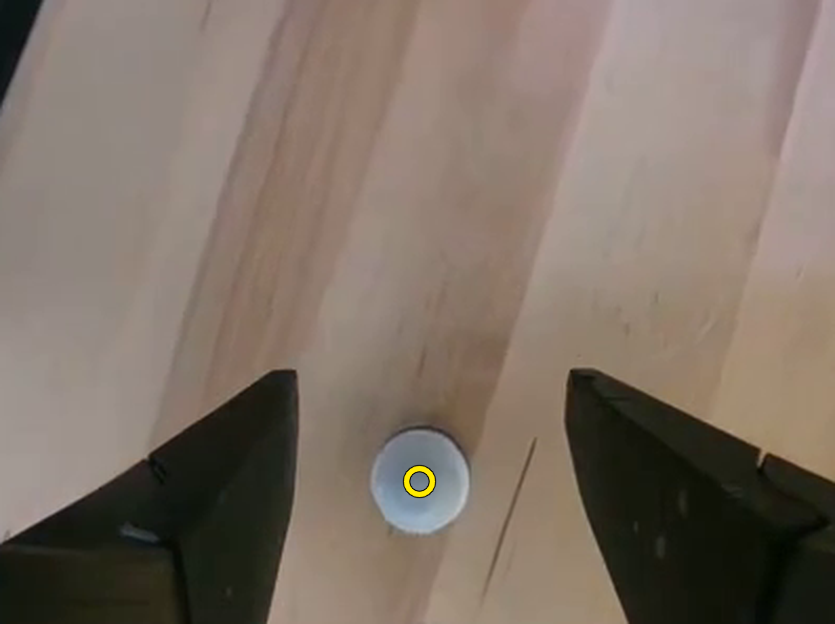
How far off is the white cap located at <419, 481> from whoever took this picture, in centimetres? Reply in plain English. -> The depth at the white cap located at <419, 481> is 11.8 centimeters.
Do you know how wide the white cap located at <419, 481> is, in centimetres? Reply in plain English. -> To fit around the white cap located at <419, 481>, the fingers should spread 1.8 centimeters.
